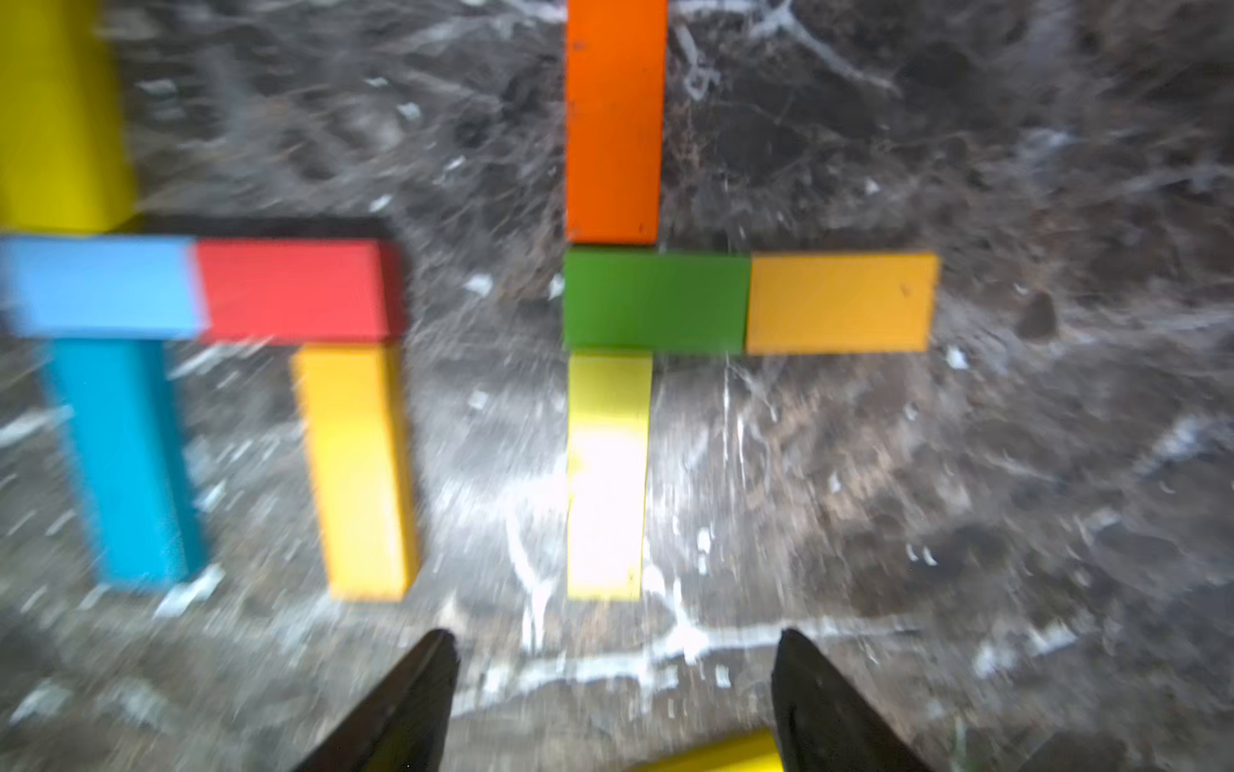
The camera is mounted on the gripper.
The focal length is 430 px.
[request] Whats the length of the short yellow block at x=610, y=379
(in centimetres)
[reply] 9.1 centimetres end to end.
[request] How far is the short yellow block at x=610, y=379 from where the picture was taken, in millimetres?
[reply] The short yellow block at x=610, y=379 sits about 150 millimetres away.
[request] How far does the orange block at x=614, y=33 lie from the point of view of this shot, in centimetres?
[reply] About 12.5 centimetres from the camera.
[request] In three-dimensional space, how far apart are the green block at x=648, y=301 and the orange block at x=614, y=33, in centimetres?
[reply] Best guess: 7.2 centimetres.
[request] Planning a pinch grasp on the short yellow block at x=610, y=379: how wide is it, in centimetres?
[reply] Around 2.8 centimetres, I'd say.
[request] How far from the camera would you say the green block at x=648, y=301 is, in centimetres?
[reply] The depth is 14.3 centimetres.
